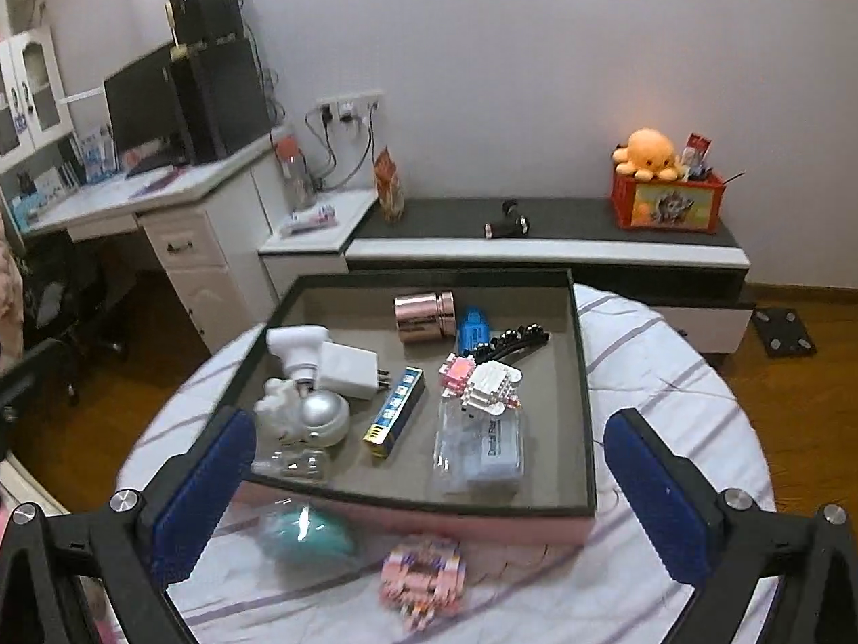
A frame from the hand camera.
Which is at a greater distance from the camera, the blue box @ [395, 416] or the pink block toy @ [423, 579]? blue box
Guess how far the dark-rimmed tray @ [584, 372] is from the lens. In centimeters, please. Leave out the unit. 27
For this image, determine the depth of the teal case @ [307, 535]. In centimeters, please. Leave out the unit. 22
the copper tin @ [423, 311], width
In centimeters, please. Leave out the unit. 5
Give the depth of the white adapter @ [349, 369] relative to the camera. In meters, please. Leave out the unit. 0.34
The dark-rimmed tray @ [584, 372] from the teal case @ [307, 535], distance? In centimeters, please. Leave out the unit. 21
